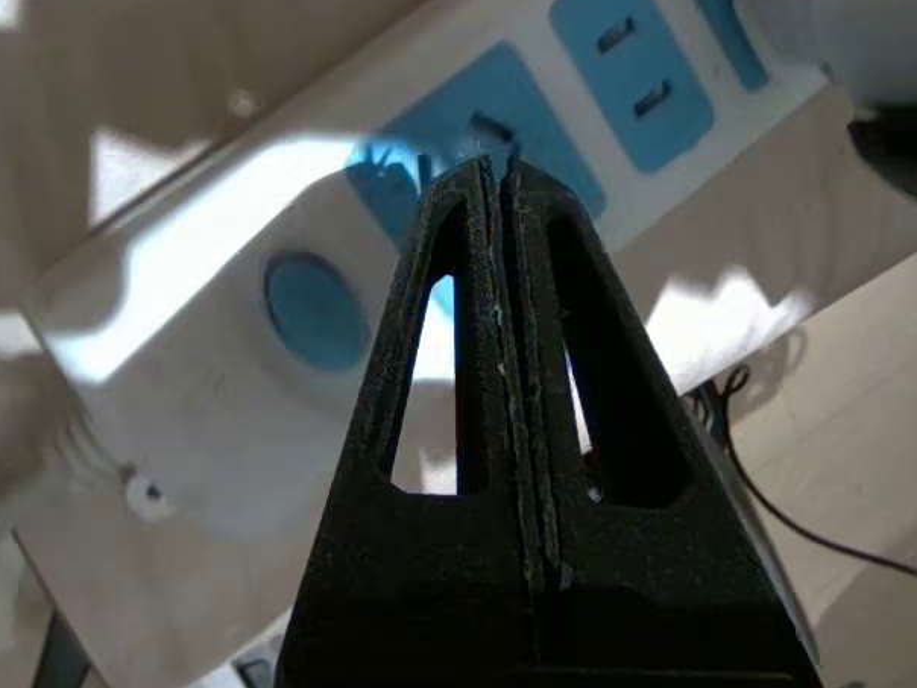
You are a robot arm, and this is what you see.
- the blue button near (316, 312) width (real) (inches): 0.6
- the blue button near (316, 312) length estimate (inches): 0.8
